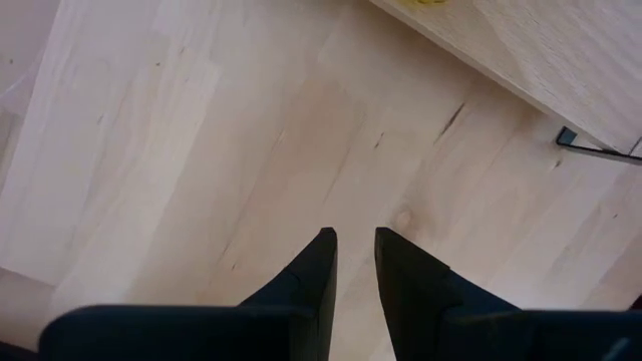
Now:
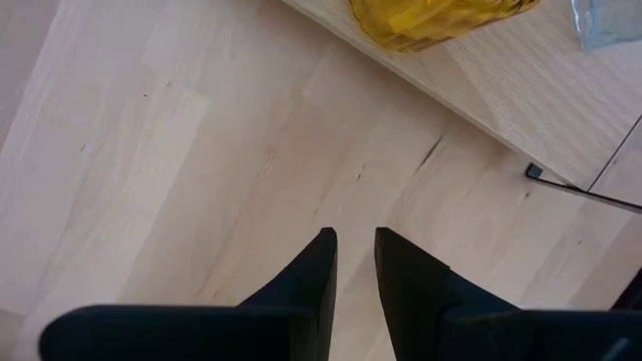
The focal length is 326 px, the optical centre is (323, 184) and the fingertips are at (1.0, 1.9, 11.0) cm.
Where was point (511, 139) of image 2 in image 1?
[542, 98]
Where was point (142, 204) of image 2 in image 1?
[157, 181]
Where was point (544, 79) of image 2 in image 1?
[580, 30]
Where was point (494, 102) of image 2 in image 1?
[524, 59]
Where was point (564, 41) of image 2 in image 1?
out of view
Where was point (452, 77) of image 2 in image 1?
[479, 32]
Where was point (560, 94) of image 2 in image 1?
[599, 47]
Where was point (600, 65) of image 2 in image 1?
out of view
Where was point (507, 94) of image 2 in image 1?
[538, 49]
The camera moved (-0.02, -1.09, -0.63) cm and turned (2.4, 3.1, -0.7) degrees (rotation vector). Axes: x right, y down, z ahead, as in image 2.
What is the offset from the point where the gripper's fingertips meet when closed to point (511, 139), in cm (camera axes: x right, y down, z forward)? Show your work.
Same point in image 1: (542, 98)
Lens distortion: small
Corrected for the turn = (542, 98) rotated by (-2.4, -3.1, 0.7) degrees = (516, 118)
Disparity in y = 118 - 139 = -21 px
Pixels from centre = 118 - 184 = -66 px
Depth = (focal length * move down - pixels from centre * move ahead) / disparity = (326 * (-1.09) - (-66) * (-0.63)) / (-21) = (-355.34 - 41.58) / (-21) = -396.92 / (-21) = 18.9 cm
Right of the camera = (x - centre x) * depth / focal length = (511 - 323) * 18.9 / 326 = 10.9 cm
Down from the camera = (y - centre y) * depth / focal length = (139 - 184) * 18.9 / 326 = -2.6 cm
Offset = (right, down, depth) - fingertips = (10.9, -2.6, 18.9) - (1.0, 1.9, 11.0) = (9.9, -4.5, 7.9) cm
Is that point where the fingertips would close? no
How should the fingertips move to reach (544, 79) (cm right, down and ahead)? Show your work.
Same point in image 1: (580, 30)
Lens distortion: small
Corrected for the turn = (580, 30) rotated by (-2.4, -3.1, 0.7) degrees = (550, 55)
Disparity in y = 55 - 79 = -24 px
Pixels from centre = 55 - 184 = -129 px
Depth = (focal length * move down - pixels from centre * move ahead) / disparity = (326 * (-1.09) - (-129) * (-0.63)) / (-24) = (-355.34 - 81.27) / (-24) = -436.61 / (-24) = 18.2 cm
Right of the camera ≈ 12.5 cm
Down from the camera ≈ -5.9 cm
Offset = (right, down, depth) - fingertips = (12.5, -5.9, 18.2) - (1.0, 1.9, 11.0) = (11.5, -7.8, 7.2) cm
Is that point where the fingertips would close? no
